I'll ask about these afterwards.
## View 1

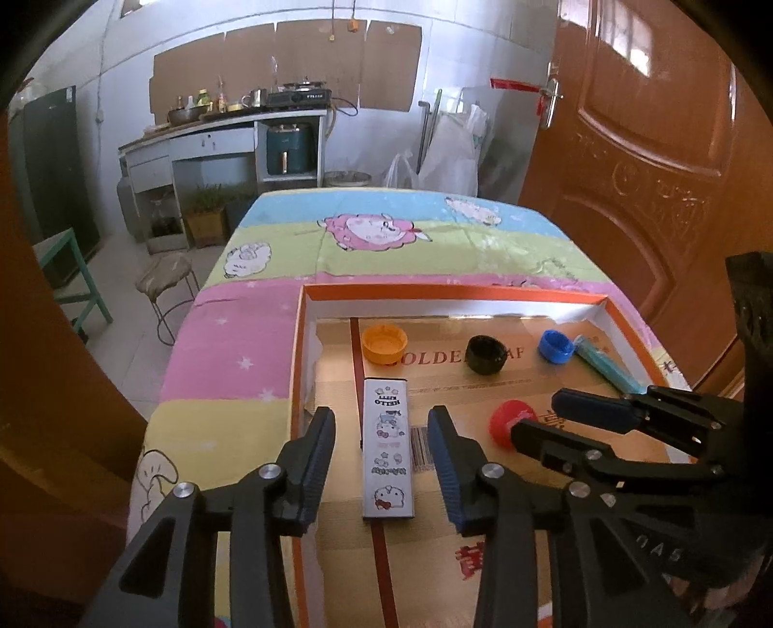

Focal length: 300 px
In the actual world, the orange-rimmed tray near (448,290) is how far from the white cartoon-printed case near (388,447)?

about 13 centimetres

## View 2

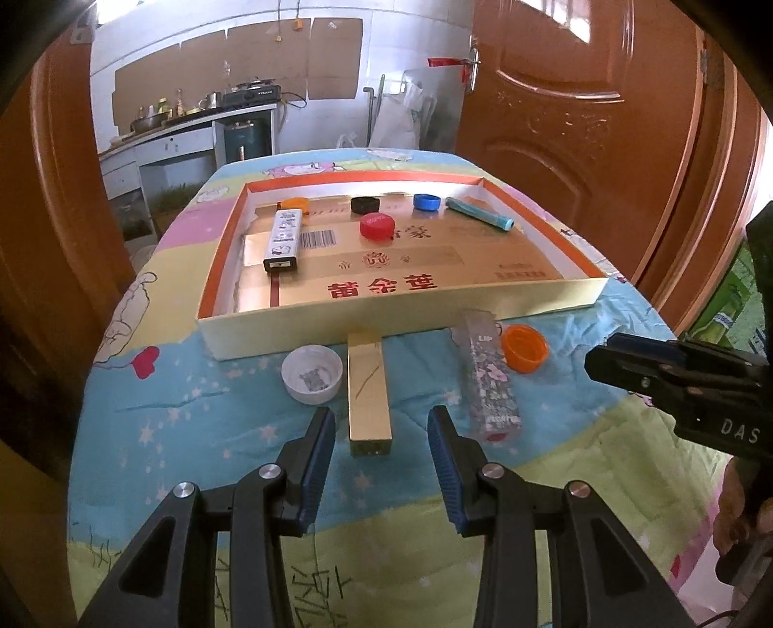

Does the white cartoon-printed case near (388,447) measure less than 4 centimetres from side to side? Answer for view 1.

yes

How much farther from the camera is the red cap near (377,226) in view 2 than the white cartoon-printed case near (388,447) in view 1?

9 centimetres

